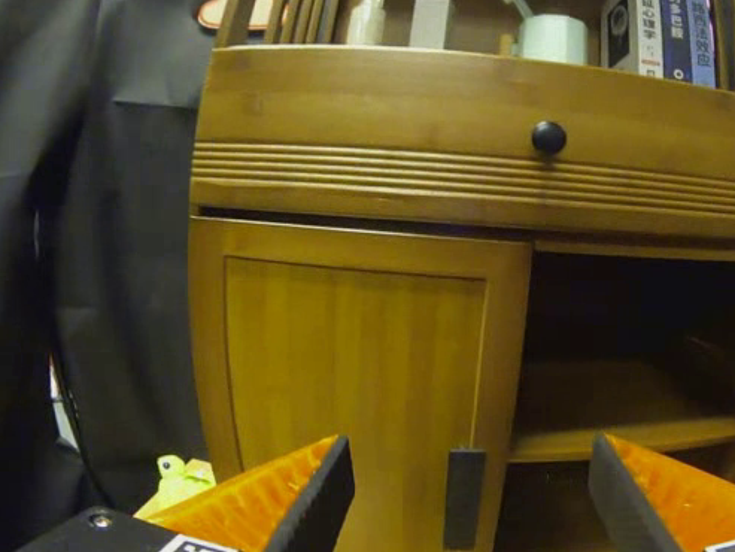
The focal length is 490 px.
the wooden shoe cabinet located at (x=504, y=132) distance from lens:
308 millimetres.
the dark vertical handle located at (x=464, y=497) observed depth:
384 millimetres.
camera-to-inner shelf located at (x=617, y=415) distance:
426 millimetres.
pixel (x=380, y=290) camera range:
354 millimetres.
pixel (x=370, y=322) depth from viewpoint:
362 millimetres.
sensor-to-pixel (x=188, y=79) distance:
689 millimetres.
